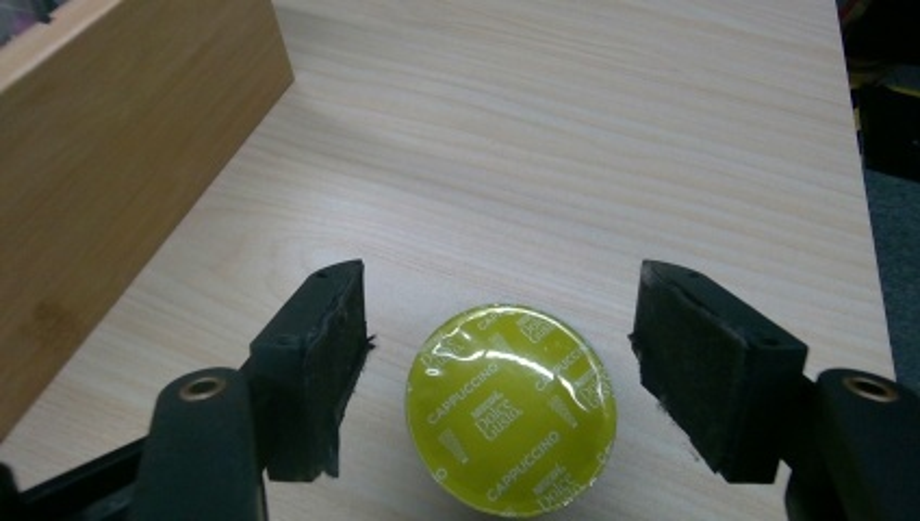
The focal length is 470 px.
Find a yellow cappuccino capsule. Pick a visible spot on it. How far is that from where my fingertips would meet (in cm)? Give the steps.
Where the fingertips would meet: at (496, 287), depth: about 11.2 cm
Yellow cappuccino capsule: at (508, 394), depth: about 11.7 cm
Forward = object depth - fingertip depth = 11.7 - 11.2 = 0.5 cm
Right of the fingertips: about 0.4 cm
Down from the fingertips: about 2.7 cm
Straight-line distance = sqrt(forward^2 + right^2 + down^2) = sqrt(0.5^2 + 0.4^2 + 2.7^2) = 2.8 cm
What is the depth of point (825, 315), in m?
0.172
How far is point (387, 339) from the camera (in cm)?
16.3
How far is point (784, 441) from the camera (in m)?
0.067
